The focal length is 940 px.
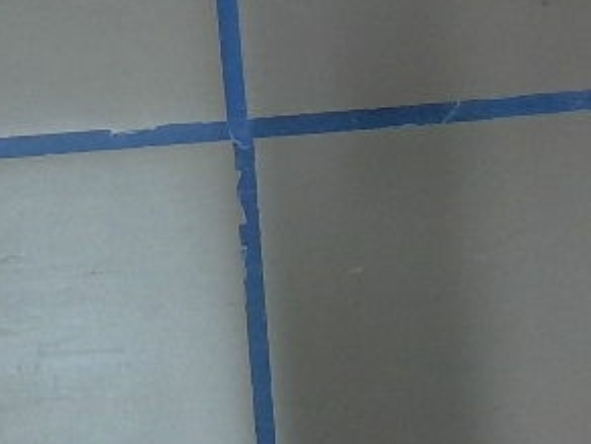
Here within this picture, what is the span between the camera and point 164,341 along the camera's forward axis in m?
0.47

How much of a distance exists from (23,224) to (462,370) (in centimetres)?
23.2

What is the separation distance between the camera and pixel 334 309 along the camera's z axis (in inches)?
18.64

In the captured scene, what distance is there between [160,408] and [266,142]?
0.474 ft

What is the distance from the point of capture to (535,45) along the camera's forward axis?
0.46 m

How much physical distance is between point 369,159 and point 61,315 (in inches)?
6.77

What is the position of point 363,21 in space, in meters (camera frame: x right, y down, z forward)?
(0.033, -0.097, 0.456)

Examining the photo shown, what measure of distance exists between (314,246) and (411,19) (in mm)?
120

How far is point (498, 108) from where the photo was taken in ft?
1.53

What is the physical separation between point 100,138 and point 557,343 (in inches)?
9.87

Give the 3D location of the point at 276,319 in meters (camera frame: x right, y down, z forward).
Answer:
(-0.010, 0.049, 0.472)

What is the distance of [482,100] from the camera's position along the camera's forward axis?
464mm

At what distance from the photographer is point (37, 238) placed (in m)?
0.46

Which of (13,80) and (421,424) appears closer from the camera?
(13,80)

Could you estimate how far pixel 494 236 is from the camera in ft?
1.55

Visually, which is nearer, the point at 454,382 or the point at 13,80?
the point at 13,80

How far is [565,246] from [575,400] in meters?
0.08

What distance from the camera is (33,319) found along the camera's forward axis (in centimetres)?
46.5

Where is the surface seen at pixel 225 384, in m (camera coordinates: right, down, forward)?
(-0.035, 0.082, 0.475)

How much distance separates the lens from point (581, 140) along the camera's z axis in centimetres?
47.0
